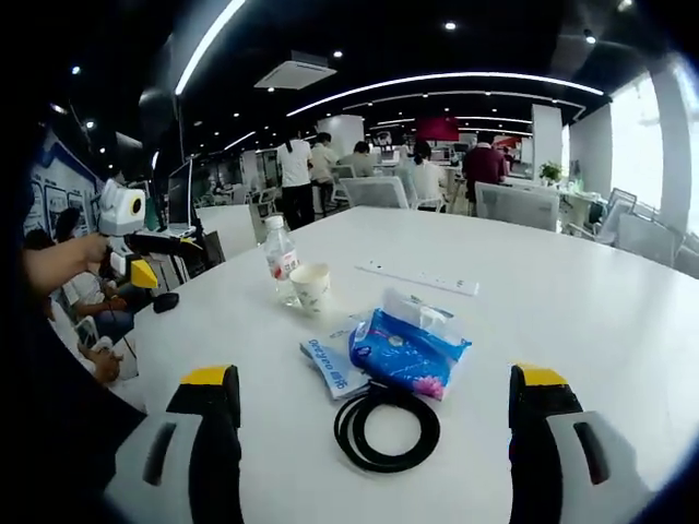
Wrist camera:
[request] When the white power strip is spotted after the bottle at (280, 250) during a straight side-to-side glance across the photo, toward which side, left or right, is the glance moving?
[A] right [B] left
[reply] [A] right
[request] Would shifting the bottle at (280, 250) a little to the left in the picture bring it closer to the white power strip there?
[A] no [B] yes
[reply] [A] no
